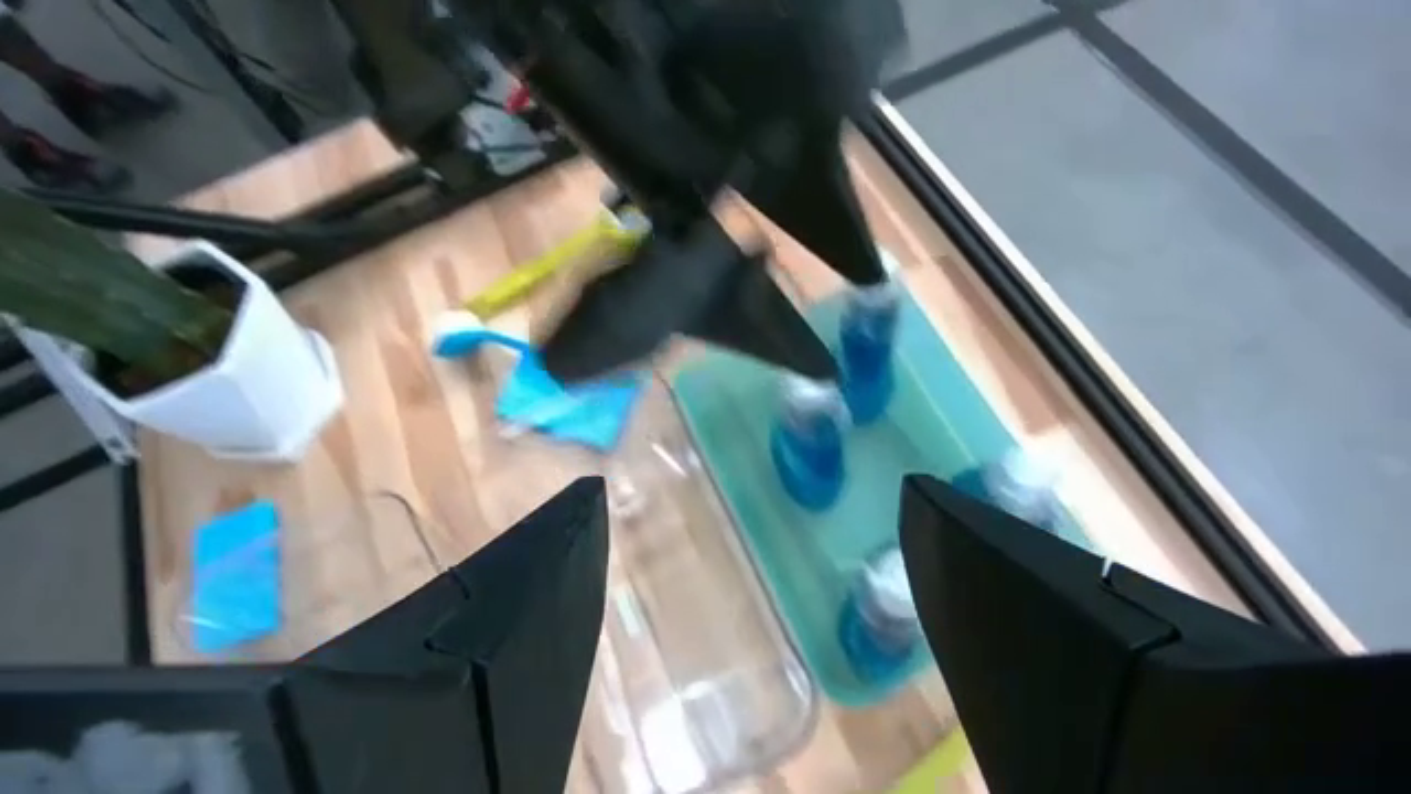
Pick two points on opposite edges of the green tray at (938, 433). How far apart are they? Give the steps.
Physical size ≈ 21.0 cm
Edge pixels: (749, 548), (999, 421)
Size in the image = √((999 - 749)² + (548 - 421)²) = 280 px
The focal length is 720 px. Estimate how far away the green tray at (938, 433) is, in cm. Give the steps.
Depth = focal length · physical size / size in the image = 720 · 21.0 / 280 = 54.0 cm
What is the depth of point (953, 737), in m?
0.440
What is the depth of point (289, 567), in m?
0.567
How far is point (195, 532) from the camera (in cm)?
59.3
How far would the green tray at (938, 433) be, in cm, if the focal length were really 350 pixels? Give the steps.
Depth = focal length · physical size / size in the image = 350 · 21.0 / 280 = 26.2 cm
